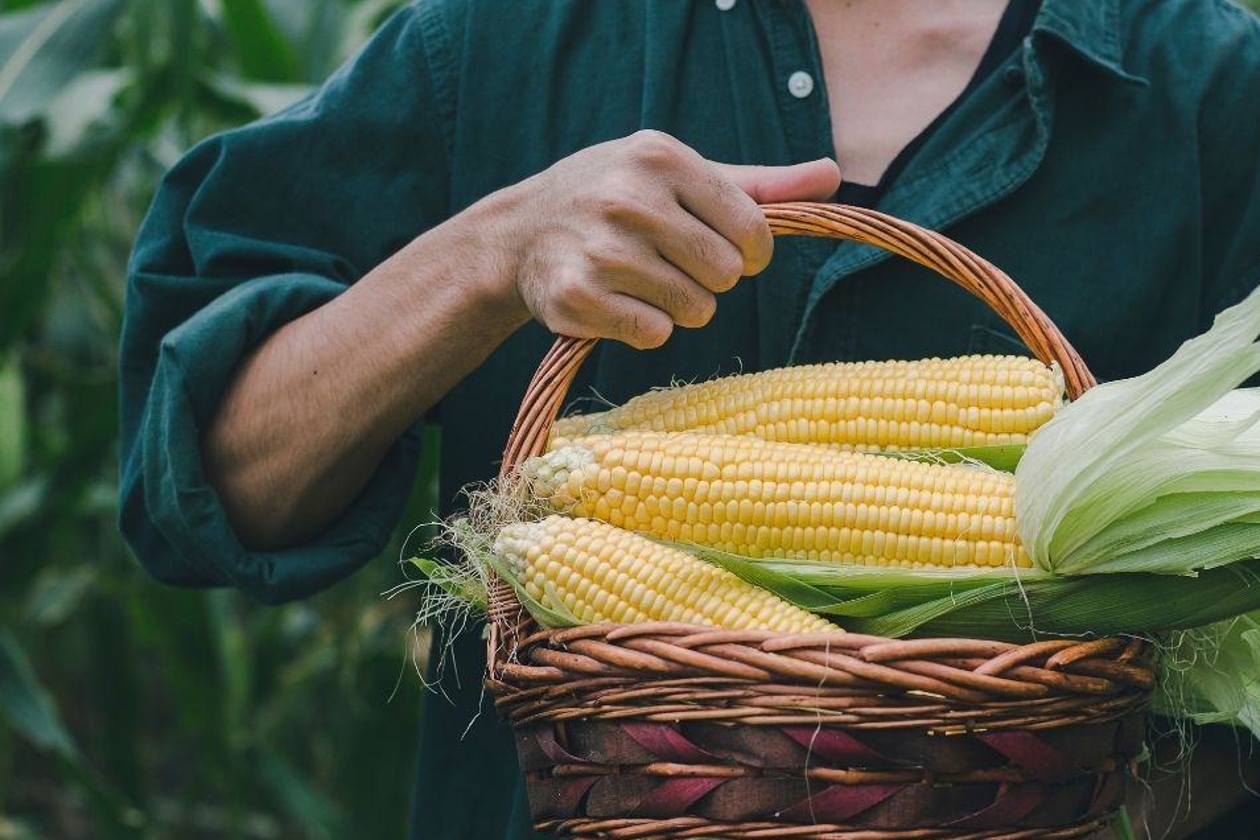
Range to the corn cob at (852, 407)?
around 1012 millimeters
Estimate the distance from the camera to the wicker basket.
around 896 millimeters
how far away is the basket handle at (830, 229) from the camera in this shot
around 995 millimeters
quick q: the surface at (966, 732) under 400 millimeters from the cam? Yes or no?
no
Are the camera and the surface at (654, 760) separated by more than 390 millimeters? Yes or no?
yes
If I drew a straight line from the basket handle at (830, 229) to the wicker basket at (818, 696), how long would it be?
around 210 millimeters
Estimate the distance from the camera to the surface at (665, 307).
around 982 millimeters
